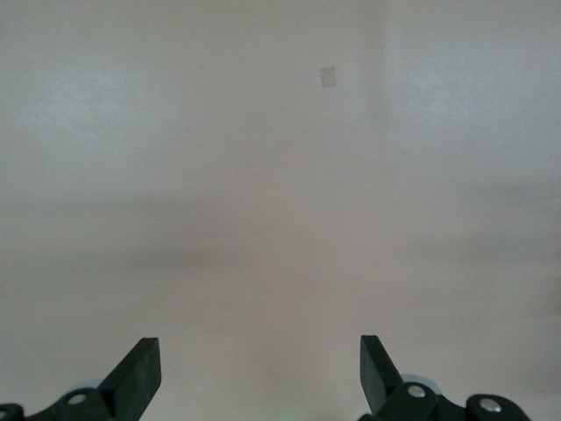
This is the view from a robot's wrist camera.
Query: How far does pixel (x=358, y=292) sit from pixel (x=493, y=355)? Give it in cm.
Result: about 28.8 centimeters
Query: depth from camera for pixel (x=358, y=292)
Give it in cm.
Result: about 60.2 centimeters
Query: What depth does the camera see pixel (x=493, y=355) at? Give it in cm.
Result: about 62.7 centimeters
Query: Depth to pixel (x=546, y=21), please. Give it in cm.
Result: about 50.6 centimeters
Query: Need depth of pixel (x=395, y=338) from the camera. Give it in cm.
Result: about 62.1 centimeters
